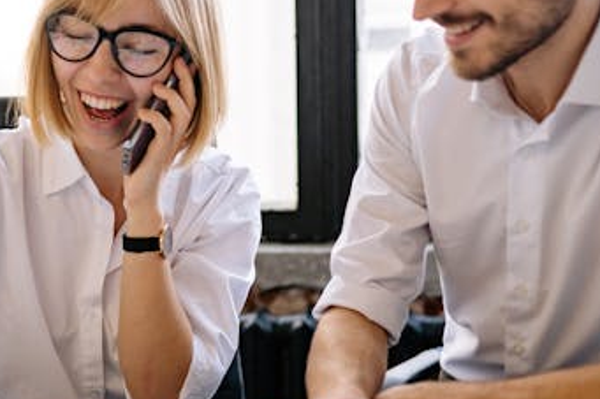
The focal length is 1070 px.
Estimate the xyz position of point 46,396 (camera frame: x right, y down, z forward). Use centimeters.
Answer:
(-37, 29, 155)

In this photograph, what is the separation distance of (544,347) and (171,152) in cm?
60

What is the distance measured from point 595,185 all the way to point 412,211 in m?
0.25

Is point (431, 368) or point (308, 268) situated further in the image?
point (308, 268)

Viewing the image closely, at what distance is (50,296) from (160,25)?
1.43 feet

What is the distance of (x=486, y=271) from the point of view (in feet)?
4.91

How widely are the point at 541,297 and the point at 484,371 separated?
161 mm

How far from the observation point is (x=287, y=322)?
221cm

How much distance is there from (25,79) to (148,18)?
228mm

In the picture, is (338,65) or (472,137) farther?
(338,65)

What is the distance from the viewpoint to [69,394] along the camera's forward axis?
157 cm

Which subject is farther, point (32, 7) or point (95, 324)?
point (32, 7)

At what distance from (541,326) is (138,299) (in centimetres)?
55

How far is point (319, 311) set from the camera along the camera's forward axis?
4.89 feet

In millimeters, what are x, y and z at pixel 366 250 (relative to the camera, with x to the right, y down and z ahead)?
(91, 70, 1483)

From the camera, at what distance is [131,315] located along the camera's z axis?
4.89 ft

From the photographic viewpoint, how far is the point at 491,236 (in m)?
1.47

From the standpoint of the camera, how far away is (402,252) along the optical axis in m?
1.50

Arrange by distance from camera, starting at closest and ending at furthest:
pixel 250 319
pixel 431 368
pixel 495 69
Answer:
1. pixel 495 69
2. pixel 431 368
3. pixel 250 319

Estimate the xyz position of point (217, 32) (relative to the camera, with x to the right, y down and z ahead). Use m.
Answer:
(-0.13, -0.26, 1.67)

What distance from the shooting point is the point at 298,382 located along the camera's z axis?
222 cm

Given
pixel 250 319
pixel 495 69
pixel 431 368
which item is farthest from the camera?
pixel 250 319
